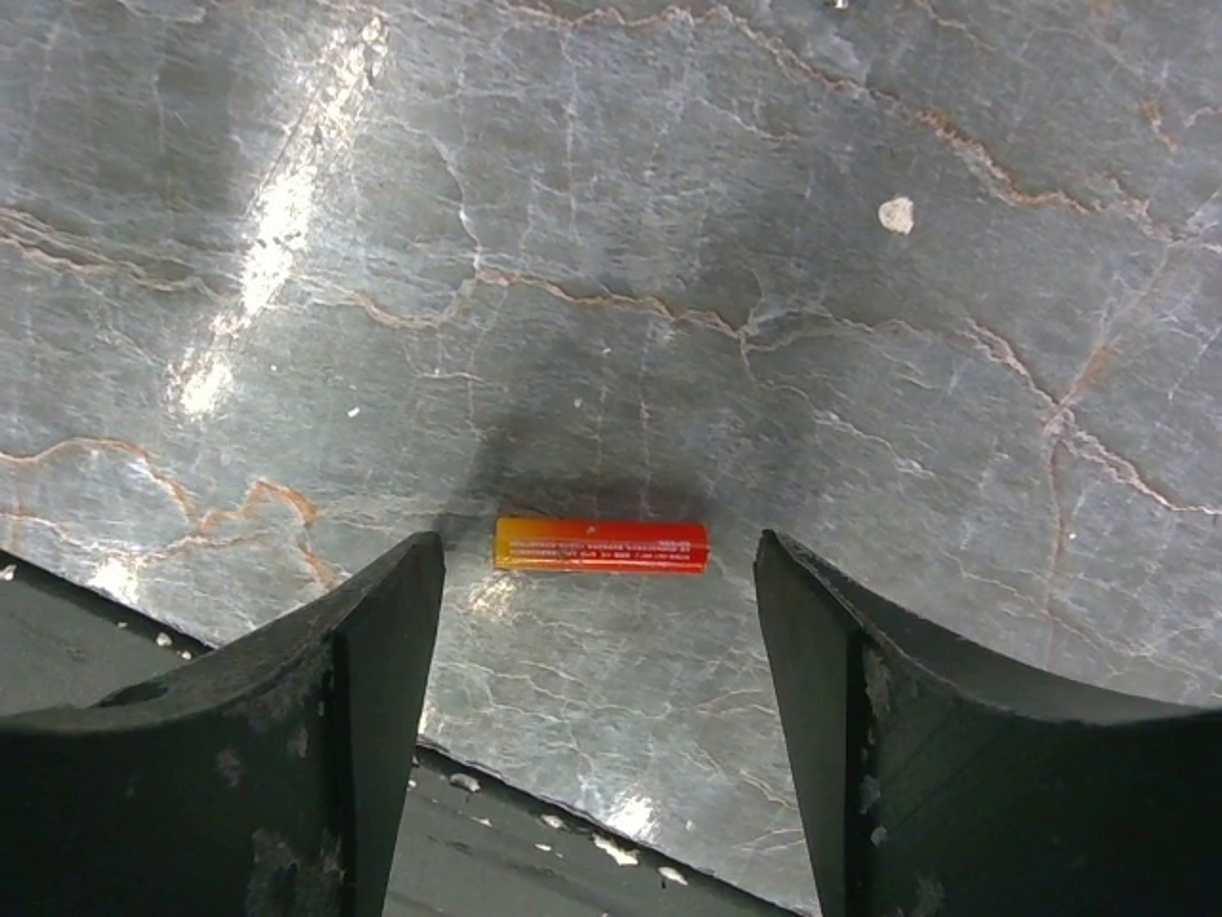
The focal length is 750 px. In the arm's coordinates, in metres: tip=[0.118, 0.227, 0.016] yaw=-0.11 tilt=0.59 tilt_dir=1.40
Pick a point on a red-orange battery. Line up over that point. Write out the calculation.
Red-orange battery: pixel (592, 545)
Going straight down, the gripper lands at: (596, 551)
Error right in the picture ≈ -0.001 m
Error up in the picture ≈ 0.002 m
Picture right, in the arm's axes = (cos(yaw), sin(yaw)) = (cos(-0.11), sin(-0.11)) = (0.994, -0.110)
Picture up, in the arm's axes = (-sin(yaw), cos(yaw)) = (0.110, 0.994)
Move = error right × picture right + error up × picture up = -0.001 × (0.994, -0.110) + 0.002 × (0.110, 0.994) = (-0.001, 0.002) m
Target = tip + move = (0.118, 0.227) + (-0.001, 0.002) = (0.117, 0.229) m
Length of the move = √((-0.001)² + 0.002²) = 0.002 m
Lined up already (within 0.02 m)? 0.002 < 0.02, so yes
